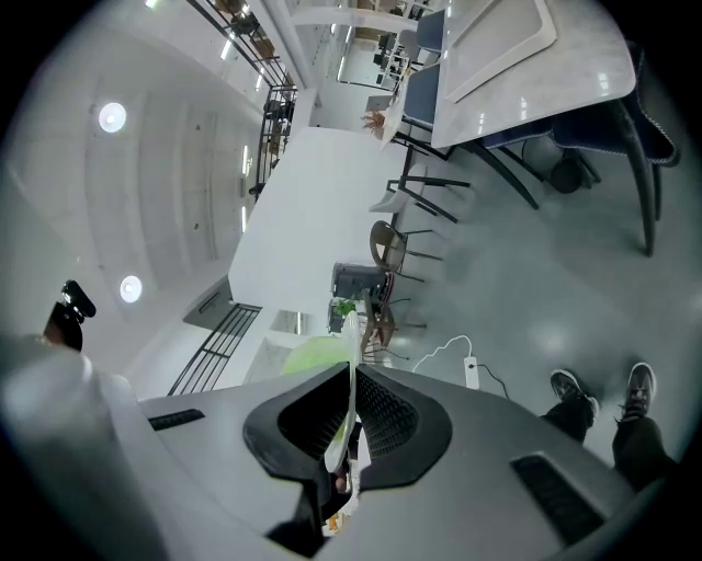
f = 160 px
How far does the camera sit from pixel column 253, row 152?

approximately 5.25 m

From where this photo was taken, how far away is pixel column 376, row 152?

approximately 2.43 m

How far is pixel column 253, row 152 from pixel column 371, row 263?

approximately 7.07 m

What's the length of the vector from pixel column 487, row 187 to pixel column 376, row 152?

approximately 2.23 m

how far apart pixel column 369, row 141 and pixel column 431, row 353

approximately 3.29 m

